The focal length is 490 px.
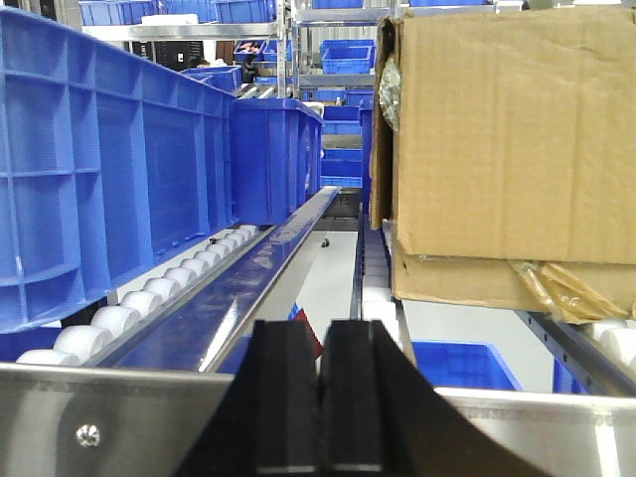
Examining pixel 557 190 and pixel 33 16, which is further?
pixel 557 190

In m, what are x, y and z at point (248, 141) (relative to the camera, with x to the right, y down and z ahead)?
(-0.089, -0.110, 0.650)

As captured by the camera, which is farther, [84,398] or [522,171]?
[522,171]

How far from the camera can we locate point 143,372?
0.19 m

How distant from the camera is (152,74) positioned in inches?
15.18

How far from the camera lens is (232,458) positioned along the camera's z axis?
7.0cm

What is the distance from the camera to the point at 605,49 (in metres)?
0.29

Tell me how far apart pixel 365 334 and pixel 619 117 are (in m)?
0.27

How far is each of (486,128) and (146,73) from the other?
0.829ft

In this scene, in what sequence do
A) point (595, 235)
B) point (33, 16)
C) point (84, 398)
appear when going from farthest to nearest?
point (595, 235) > point (33, 16) > point (84, 398)

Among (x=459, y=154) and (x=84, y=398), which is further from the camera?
(x=459, y=154)

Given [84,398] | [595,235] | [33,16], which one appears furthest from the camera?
[595,235]

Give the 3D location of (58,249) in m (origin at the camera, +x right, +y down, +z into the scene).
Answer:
(-0.145, 0.014, 0.278)

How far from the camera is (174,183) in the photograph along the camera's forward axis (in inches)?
17.94

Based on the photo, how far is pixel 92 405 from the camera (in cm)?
19.1

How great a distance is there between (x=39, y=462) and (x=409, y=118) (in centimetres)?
26.6

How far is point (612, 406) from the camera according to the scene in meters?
0.17

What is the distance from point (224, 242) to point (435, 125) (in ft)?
1.01

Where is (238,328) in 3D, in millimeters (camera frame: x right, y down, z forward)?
(-51, 70, 328)

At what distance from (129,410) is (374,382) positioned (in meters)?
0.14

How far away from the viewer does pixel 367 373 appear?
92 mm

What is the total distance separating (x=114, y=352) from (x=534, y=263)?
0.26m

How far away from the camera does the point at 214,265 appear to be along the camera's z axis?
0.47m
